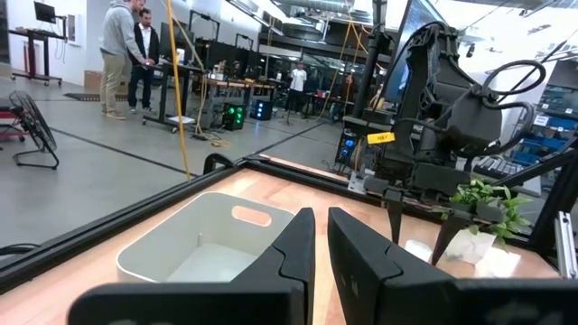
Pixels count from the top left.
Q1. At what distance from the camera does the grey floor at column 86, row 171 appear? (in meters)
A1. 2.531 meters.

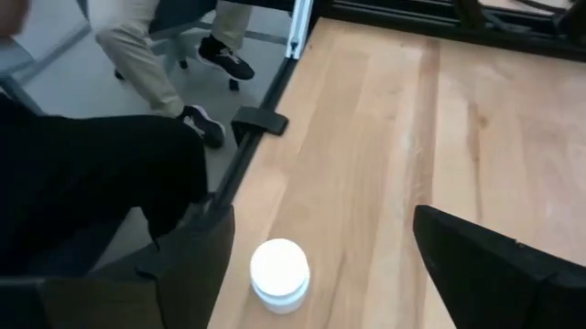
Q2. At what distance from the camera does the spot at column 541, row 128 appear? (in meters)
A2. 0.332 meters.

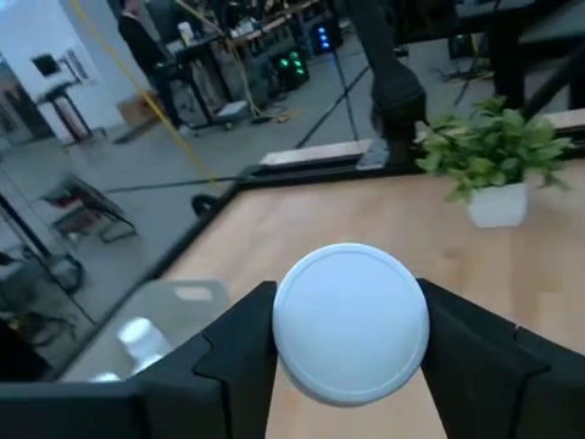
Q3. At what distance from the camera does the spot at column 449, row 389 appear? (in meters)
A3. 0.081 meters.

